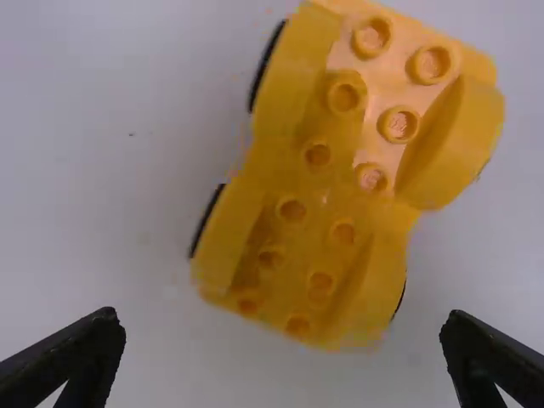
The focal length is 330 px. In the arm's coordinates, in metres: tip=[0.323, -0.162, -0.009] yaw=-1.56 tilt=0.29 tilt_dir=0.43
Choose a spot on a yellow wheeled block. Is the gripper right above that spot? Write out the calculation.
Yellow wheeled block: pixel (378, 110)
Going straight down, the gripper lands at: (281, 327)
Error right in the image ≈ 0.025 m
Error up in the image ≈ 0.060 m
Image right, in the arm's axes = (cos(yaw), sin(yaw)) = (cos(-1.56), sin(-1.56)) = (0.011, -1.000)
Image up, in the arm's axes = (-sin(yaw), cos(yaw)) = (1.000, 0.011)
Move = error right × image right + error up × image up = 0.025 × (0.011, -1.000) + 0.060 × (1.000, 0.011) = (0.060, -0.024) m
Goal = tip + move = (0.323, -0.162) + (0.060, -0.024) = (0.383, -0.186) m
Length of the move = √(0.060² + (-0.024)²) = 0.065 m
Lined up (within 0.02 m)? 0.065 ≥ 0.02, so no
